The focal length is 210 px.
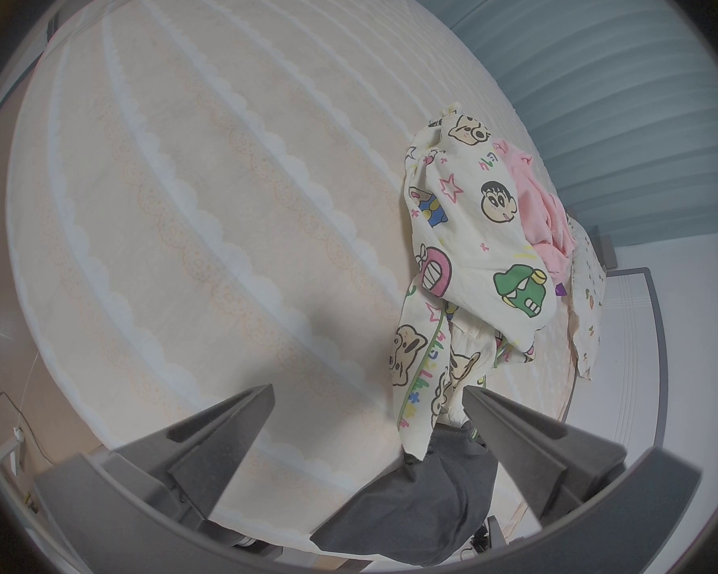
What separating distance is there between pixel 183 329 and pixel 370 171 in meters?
0.189

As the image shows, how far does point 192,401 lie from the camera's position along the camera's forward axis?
0.096 metres

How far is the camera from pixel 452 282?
0.136 meters

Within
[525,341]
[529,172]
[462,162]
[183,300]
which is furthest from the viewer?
[529,172]

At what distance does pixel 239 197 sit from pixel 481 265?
0.582 feet

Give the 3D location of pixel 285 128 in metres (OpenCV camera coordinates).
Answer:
(-0.061, -0.130, 0.140)

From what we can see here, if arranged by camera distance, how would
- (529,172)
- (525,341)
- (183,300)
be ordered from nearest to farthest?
(183,300) → (525,341) → (529,172)

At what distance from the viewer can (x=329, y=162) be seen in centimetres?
15.7

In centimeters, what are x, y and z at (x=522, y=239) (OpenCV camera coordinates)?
(12.6, -3.7, 13.2)

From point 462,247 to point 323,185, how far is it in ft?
0.385

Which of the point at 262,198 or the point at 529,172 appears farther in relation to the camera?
the point at 529,172

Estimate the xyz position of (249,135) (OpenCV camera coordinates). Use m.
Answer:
(-0.084, -0.115, 0.126)

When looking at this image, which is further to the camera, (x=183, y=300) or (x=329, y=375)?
(x=329, y=375)

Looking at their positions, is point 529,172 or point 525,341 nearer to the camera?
point 525,341

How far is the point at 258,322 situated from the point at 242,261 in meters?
0.040

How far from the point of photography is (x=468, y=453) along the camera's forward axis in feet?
0.533

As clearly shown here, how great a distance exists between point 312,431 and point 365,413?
45 millimetres

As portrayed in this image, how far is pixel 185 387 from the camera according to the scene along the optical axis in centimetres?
9.6

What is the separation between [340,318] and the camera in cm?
15.2

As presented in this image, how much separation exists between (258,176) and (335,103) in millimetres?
119

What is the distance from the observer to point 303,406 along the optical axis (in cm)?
13.0

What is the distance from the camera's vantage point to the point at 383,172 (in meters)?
0.182

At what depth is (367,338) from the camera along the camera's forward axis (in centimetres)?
16.1
